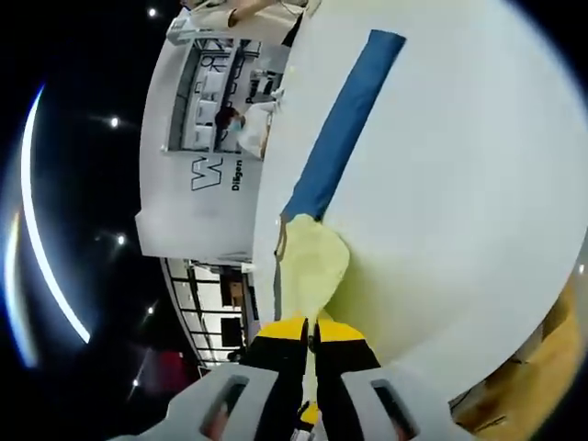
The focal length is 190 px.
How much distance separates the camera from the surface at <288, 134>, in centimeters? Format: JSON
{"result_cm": 56.8}
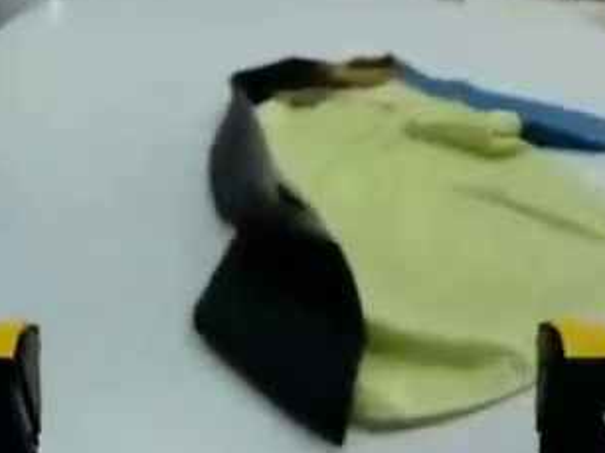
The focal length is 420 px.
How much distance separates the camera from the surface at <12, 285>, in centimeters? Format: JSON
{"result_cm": 23.7}
